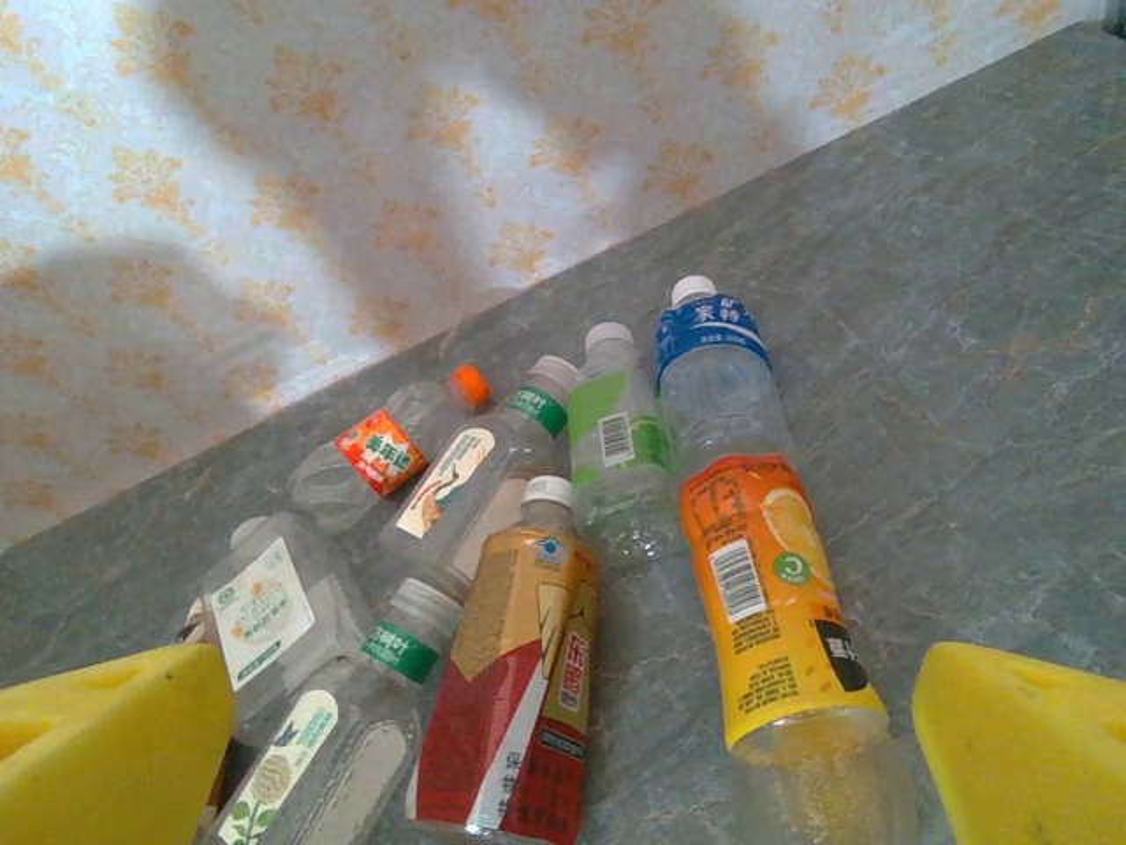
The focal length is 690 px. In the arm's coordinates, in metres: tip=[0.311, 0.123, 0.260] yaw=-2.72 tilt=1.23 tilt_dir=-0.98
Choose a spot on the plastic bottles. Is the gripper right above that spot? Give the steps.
Plastic bottles: at (528, 689)
Spot straight below the gripper: below the image
Offset right in the image ≈ -0.111 m
Offset up in the image ≈ 0.078 m
Image right, in the arm's axes = (cos(yaw), sin(yaw)) = (cos(-2.72), sin(-2.72)) = (-0.912, -0.409)
Image up, in the arm's axes = (-sin(yaw), cos(yaw)) = (0.409, -0.912)
Move = offset right × image right + offset up × image up = -0.111 × (-0.912, -0.409) + 0.078 × (0.409, -0.912) = (0.133, -0.026) m
Target = tip + move = (0.311, 0.123) + (0.133, -0.026) = (0.444, 0.097) m
Length of the move = √(0.133² + (-0.026)²) = 0.136 m
Lined up (within 0.02 m)? 0.136 ≥ 0.02, so no
